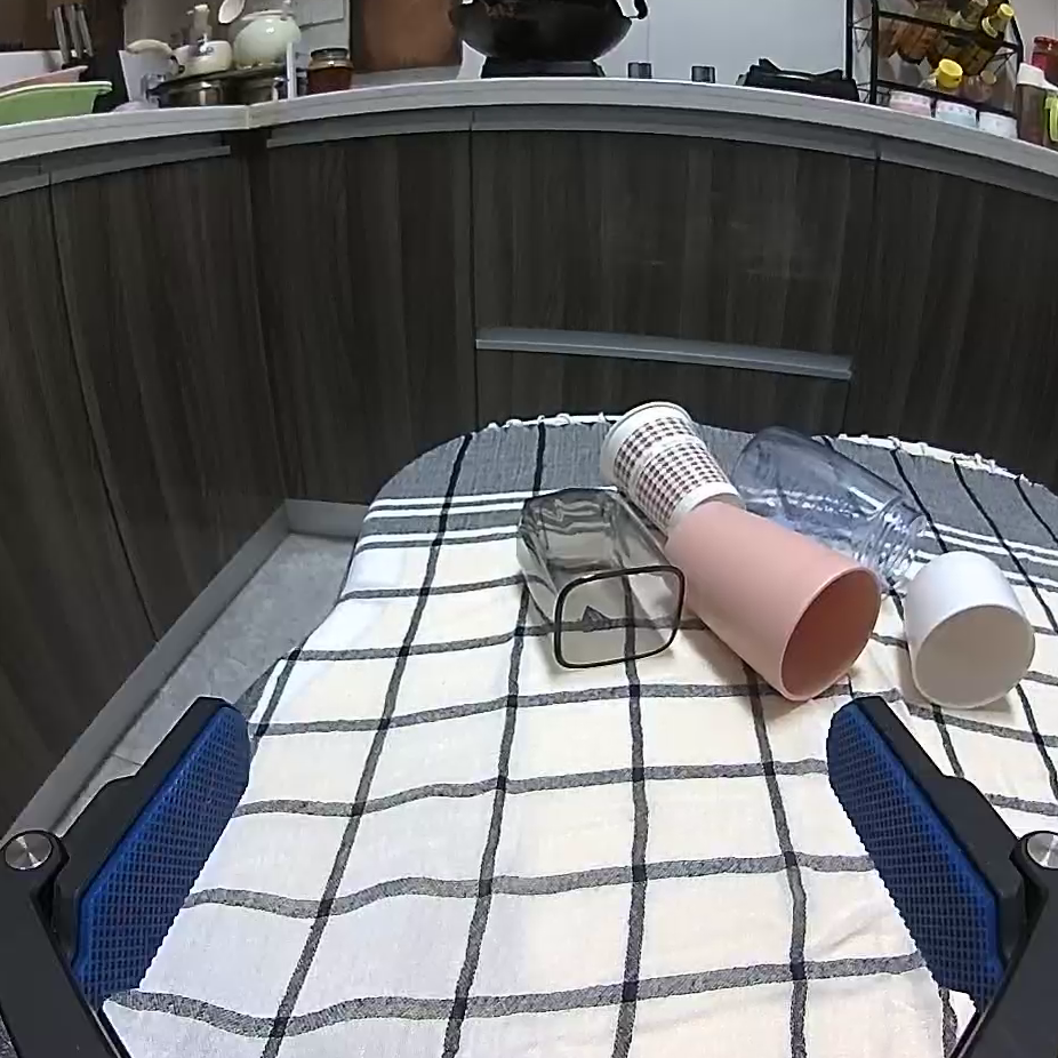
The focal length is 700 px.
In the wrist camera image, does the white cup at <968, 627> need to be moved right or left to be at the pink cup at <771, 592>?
Left.
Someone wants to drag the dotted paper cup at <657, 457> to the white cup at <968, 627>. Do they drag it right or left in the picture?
Right.
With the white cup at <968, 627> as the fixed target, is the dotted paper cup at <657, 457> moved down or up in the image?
Down.
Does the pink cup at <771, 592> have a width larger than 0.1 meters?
Nope.
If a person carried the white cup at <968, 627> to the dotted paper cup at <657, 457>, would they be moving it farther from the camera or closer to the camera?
Farther.
